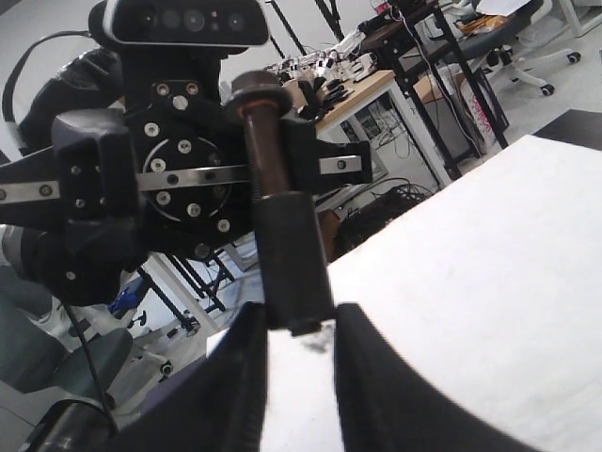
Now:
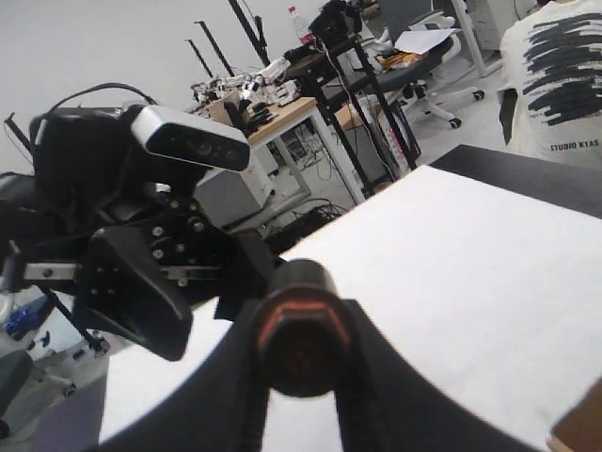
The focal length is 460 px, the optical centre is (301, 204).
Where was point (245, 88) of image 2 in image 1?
[319, 65]
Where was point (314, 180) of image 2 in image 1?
[391, 158]
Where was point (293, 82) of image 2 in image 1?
[368, 55]
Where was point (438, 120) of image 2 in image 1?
[528, 87]
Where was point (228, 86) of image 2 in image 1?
[300, 65]
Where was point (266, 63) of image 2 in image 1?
[340, 38]
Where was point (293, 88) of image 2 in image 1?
[369, 61]
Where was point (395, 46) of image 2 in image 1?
[477, 10]
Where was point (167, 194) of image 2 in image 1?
moved
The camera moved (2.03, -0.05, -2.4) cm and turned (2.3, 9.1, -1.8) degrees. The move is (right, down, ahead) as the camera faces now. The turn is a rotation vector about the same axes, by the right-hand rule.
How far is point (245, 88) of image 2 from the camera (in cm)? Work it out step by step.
Match in image 1: (319, 65)
Lens distortion: small
Without the rotation = (319, 65) rotated by (-2.3, -9.1, 1.8) degrees = (250, 84)
Disparity in x = 250 - 245 = 5 px, too small to triangulate
Depth: about 202.2 cm
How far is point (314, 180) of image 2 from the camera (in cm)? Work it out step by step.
Match in image 1: (391, 158)
Lens distortion: small
Without the rotation = (391, 158) rotated by (-2.3, -9.1, 1.8) degrees = (318, 179)
Disparity in x = 318 - 314 = 4 px, too small to triangulate
Depth: about 323.9 cm
